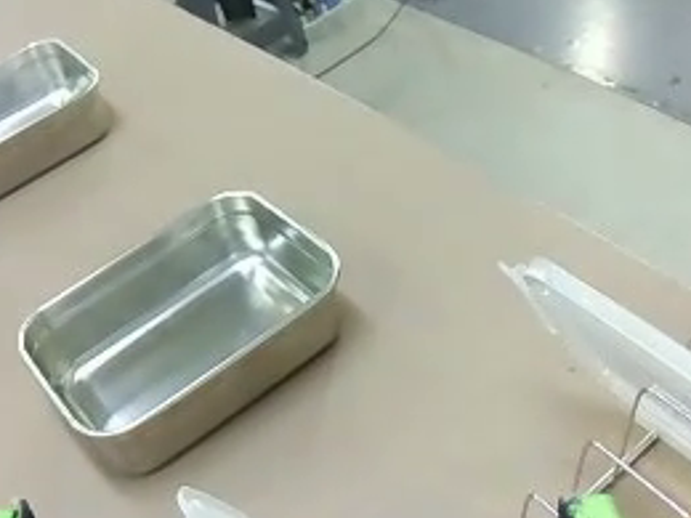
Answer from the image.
range to the spot at pixel (25, 402) ... 603 millimeters
the spot at pixel (200, 107) observed depth ... 805 millimeters
nearer item, the spot at pixel (469, 139) vs the spot at pixel (567, 373) ... the spot at pixel (567, 373)
